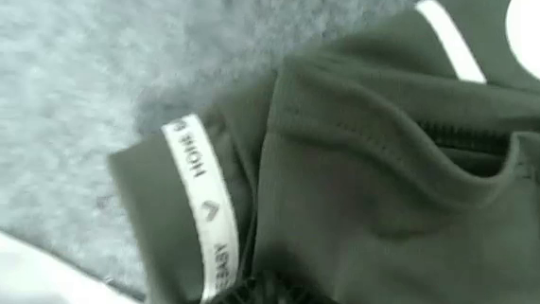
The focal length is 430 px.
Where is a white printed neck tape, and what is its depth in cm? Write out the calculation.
Position in the image: (203, 200)
Edges: (186, 116), (224, 290)
Size in pixels = sqrt((224 - 186)**2 + (290 - 116)**2) = 178 px
Physical size ~ 5.0 cm
Depth = focal length * physical size / size in pixels = 430 * 5.0 / 178 = 12.1 cm
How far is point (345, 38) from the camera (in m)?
0.119
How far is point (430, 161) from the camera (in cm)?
11.7
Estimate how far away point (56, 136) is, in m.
0.143
